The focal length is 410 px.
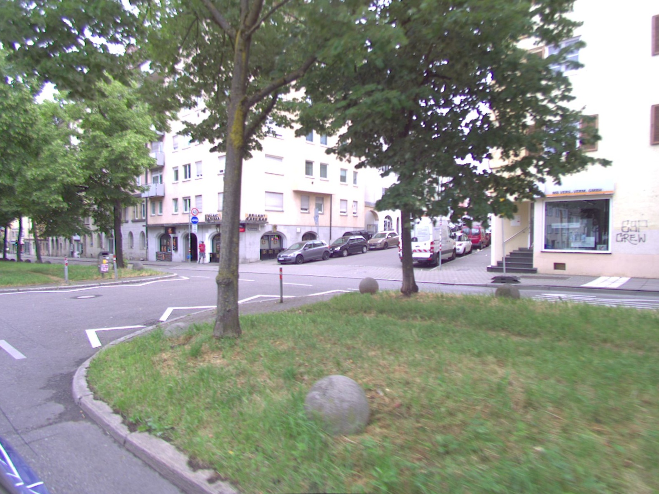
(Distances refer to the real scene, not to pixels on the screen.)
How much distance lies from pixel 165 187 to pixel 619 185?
3493 cm

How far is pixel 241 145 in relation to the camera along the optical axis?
17.5 feet

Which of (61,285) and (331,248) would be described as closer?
(61,285)

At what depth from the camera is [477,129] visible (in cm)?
535

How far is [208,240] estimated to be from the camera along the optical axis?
33226mm

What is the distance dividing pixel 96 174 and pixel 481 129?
63.6ft

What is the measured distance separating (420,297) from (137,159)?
47.3ft

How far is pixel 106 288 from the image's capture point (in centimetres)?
1077

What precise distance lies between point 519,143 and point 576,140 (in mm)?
1066

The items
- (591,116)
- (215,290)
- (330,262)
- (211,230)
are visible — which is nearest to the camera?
(591,116)

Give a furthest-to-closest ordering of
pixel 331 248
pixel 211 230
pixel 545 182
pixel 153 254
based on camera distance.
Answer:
1. pixel 153 254
2. pixel 211 230
3. pixel 331 248
4. pixel 545 182

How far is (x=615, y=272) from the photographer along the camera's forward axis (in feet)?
48.9

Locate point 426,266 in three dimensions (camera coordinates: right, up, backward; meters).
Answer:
(5.01, -1.00, -21.13)

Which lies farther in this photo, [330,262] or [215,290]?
[330,262]

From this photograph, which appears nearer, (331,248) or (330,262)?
(330,262)

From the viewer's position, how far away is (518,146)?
6774 mm

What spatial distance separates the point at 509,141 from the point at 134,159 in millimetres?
14789

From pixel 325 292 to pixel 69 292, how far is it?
6299 millimetres

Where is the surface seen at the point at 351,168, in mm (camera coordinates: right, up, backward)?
(2002, 7017, -38084)

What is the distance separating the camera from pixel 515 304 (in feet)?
20.2

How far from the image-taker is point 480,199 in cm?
552

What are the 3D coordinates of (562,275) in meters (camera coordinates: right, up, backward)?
(8.47, -1.01, -14.99)

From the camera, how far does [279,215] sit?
31.8 meters
